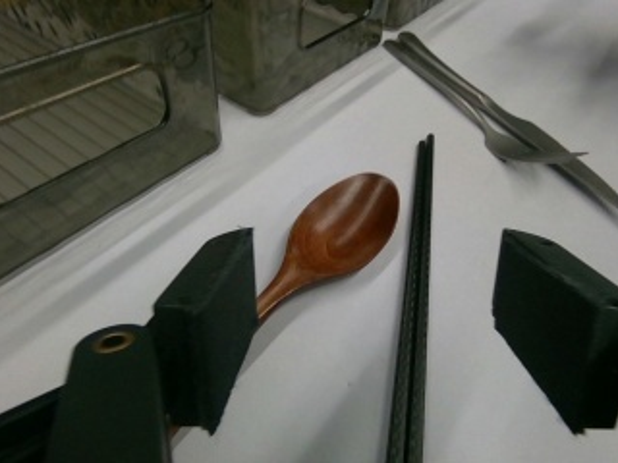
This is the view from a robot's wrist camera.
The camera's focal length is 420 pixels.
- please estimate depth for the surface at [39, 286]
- Roughly 18.1 centimetres
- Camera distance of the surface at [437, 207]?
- Roughly 22.4 centimetres
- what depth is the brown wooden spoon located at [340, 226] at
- Roughly 19.0 centimetres
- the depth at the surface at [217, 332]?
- Roughly 7.6 centimetres
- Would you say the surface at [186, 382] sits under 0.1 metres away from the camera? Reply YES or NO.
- YES
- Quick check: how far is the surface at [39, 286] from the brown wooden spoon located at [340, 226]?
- Roughly 12.9 centimetres
